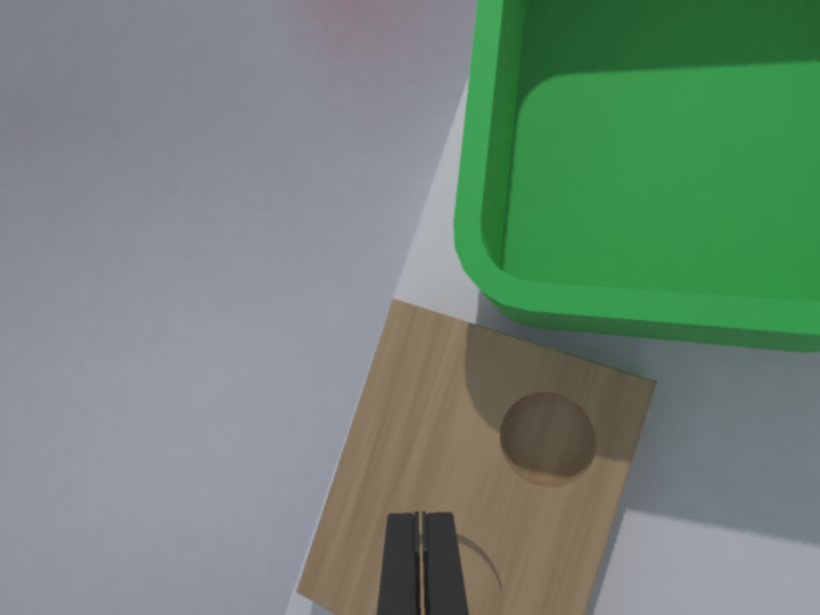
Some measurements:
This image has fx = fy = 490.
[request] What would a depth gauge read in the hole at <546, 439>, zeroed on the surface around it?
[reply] 0.4 inches
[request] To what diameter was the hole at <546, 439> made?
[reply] 1.2 inches
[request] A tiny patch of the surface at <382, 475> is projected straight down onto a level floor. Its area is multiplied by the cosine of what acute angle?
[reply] 0 degrees
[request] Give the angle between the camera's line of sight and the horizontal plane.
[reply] 73 degrees
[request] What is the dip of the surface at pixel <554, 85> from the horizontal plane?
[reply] 0 degrees
